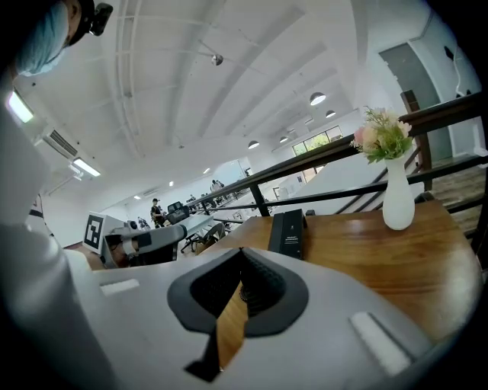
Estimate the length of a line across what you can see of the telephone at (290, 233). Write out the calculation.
Actual size ~ 12.6 cm
Edges: (270, 233), (302, 234)
Size in the image = sqrt((302 - 270)**2 + (234 - 233)**2) = 32 px
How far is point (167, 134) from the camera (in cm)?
366.9
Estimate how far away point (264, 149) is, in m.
6.206
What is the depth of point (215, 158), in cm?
537.0
